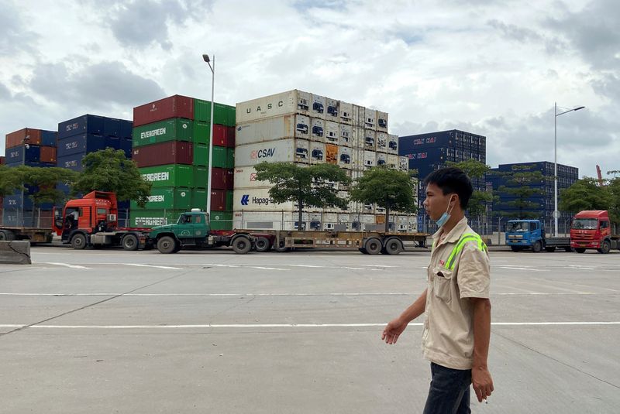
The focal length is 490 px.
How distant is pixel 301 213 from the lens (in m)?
31.4

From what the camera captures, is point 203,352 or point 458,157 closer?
point 203,352

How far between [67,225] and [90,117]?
19.4 meters

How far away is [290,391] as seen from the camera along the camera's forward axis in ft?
14.0

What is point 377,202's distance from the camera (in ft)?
103

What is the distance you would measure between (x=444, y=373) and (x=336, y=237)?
76.4ft

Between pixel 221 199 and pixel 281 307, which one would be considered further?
pixel 221 199

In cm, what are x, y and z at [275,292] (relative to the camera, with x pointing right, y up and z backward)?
(-74, -182, -1041)

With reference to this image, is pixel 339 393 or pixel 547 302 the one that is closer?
pixel 339 393

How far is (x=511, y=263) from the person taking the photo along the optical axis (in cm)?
2002

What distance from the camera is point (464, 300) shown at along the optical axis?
93.2 inches

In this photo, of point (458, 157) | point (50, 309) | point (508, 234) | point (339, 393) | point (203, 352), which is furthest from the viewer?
point (458, 157)

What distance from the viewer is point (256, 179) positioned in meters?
32.5

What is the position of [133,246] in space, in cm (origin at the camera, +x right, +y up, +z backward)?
(-909, -204, -2512)

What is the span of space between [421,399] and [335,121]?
32.0m

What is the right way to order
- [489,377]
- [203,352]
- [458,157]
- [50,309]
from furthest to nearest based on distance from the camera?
[458,157] → [50,309] → [203,352] → [489,377]

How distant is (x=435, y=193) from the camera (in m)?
2.54

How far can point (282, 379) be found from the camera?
4.62 metres

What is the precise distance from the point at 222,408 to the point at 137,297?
6.17 metres

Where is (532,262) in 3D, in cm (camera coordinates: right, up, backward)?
(951, -238, -2081)

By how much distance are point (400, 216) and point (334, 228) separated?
7.44m

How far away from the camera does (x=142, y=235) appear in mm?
25141

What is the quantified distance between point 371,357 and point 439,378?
10.4 ft
